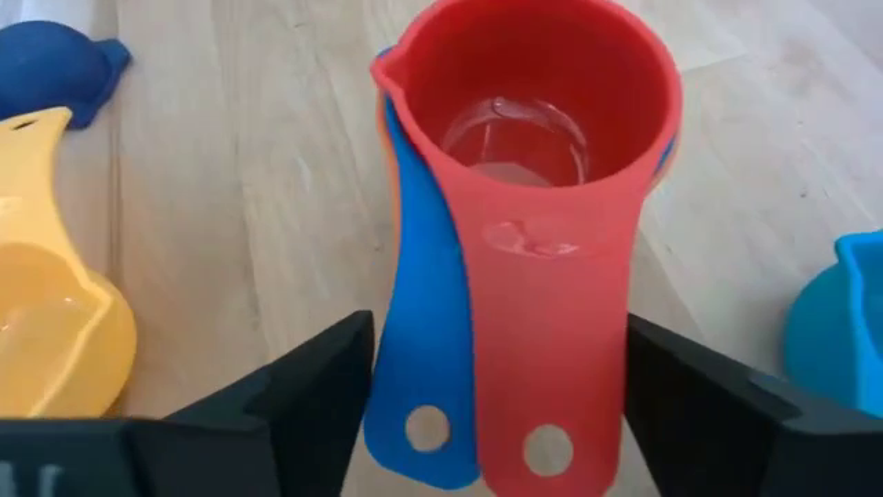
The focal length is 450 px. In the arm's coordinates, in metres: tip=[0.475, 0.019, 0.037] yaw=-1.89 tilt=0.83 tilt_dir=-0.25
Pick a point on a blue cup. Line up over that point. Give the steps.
Blue cup: pixel (420, 344)
Where the gripper would land: (486, 327)
Gap right in the picture ≈ -0.015 m
Gap up in the picture ≈ -0.007 m
Picture right, in the arm's axes = (cos(yaw), sin(yaw)) = (cos(-1.89), sin(-1.89)) = (-0.314, -0.949)
Picture up, in the arm's axes = (-sin(yaw), cos(yaw)) = (0.949, -0.314)
Move = gap right · picture right + gap up · picture up = -0.015 · (-0.314, -0.949) + (-0.007) · (0.949, -0.314) = (-0.002, 0.016) m
Goal = tip + move = (0.475, 0.019) + (-0.002, 0.016) = (0.473, 0.035) m
Length of the move = √((-0.002)² + 0.016²) = 0.016 m
Lined up before the move (within 0.02 m)? 0.016 < 0.02, so yes
